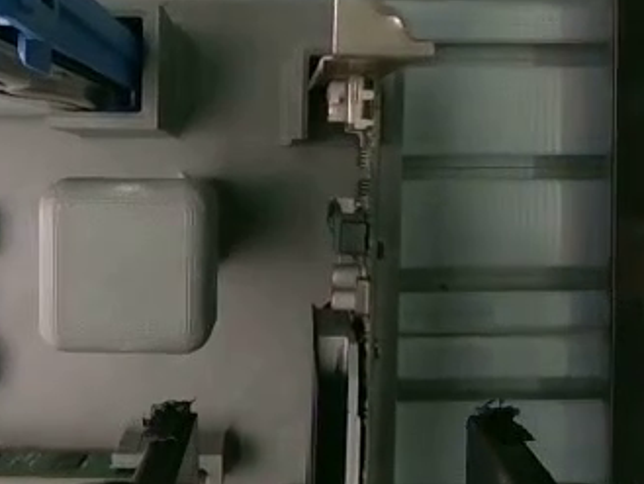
Input: Let me check the distance from the point at (x=94, y=55) to the point at (x=460, y=230). Measure in centimetres.
Output: ~14.6 centimeters
Input: how far away is the point at (x=576, y=387) from the camera in this shot
Measure in centimetres.
Output: ~28.1 centimeters
Input: Taking depth into account, what's the distance between the point at (x=576, y=387) and the point at (x=4, y=38), in centimetres?
Output: ~22.8 centimeters
Input: What is the Euclidean distance between the point at (x=53, y=398) and the point at (x=472, y=198), in centimetres?
Output: ~16.2 centimeters
Input: How far away from the viewer does the point at (x=124, y=292) sit, in centimetres?
Output: ~12.6 centimeters
Input: What's the range from the camera to the point at (x=94, y=55), in centimetres?
Output: ~18.0 centimeters
